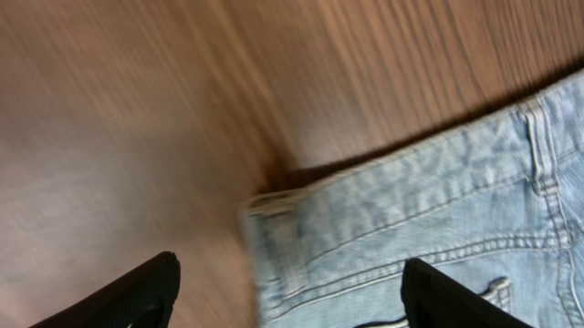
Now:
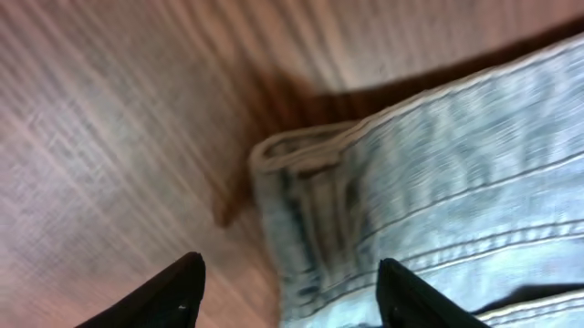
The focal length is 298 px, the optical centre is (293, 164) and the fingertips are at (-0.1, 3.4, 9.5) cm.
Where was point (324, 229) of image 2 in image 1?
[284, 251]
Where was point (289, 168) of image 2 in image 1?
[263, 213]
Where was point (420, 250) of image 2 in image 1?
[351, 271]
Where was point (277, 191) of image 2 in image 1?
[256, 227]
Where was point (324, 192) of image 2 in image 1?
[284, 227]
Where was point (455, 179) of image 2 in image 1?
[366, 222]
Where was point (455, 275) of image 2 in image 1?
[378, 291]
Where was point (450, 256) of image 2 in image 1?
[372, 276]
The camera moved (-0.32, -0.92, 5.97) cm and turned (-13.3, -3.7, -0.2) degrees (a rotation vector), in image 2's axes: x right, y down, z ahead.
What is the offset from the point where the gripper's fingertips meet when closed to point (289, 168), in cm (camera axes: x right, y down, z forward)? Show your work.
Match in image 1: (263, 213)
Lens distortion: small, but the shift is too small to rely on once the turn is undone
Estimated depth ~ 9.0 cm
Right of the camera = (x - centre x) * depth / focal length = (289 - 293) * 9.0 / 298 = -0.1 cm
Down from the camera = (y - centre y) * depth / focal length = (168 - 164) * 9.0 / 298 = 0.1 cm
Offset = (right, down, depth) - fingertips = (-0.1, 0.1, 9.0) - (-0.1, 3.4, 9.5) = (0.0, -3.3, -0.5) cm
Would closing now pinch that exact spot? no
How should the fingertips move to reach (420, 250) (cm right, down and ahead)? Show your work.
Match in image 1: (351, 271)
Lens distortion: small
With the camera's turn undone = (351, 271) rotated by (13.3, 3.7, 0.2) degrees = (367, 199)
Disparity in x = 367 - 420 = -53 px
Pixels from centre = 367 - 293 = 74 px
Depth = (focal length * move right - pixels from centre * move ahead) / disparity = (298 * (-0.32) - 74 * 5.97) / (-53) = (-95.36 - 441.78) / (-53) = -537.14 / (-53) = 10.1 cm
Right of the camera = (x - centre x) * depth / focal length = (420 - 293) * 10.1 / 298 = 4.3 cm
Down from the camera = (y - centre y) * depth / focal length = (250 - 164) * 10.1 / 298 = 2.9 cm
Offset = (right, down, depth) - fingertips = (4.3, 2.9, 10.1) - (-0.1, 3.4, 9.5) = (4.4, -0.5, 0.6) cm
Would closing now pinch that exact spot? maybe
